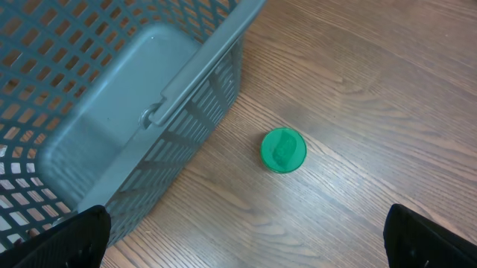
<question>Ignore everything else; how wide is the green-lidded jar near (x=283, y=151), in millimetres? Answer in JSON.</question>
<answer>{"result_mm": 66}</answer>
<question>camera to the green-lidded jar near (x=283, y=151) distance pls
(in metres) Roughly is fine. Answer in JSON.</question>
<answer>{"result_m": 0.35}</answer>
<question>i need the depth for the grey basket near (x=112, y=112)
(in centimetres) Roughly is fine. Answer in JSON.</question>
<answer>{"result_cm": 43}</answer>
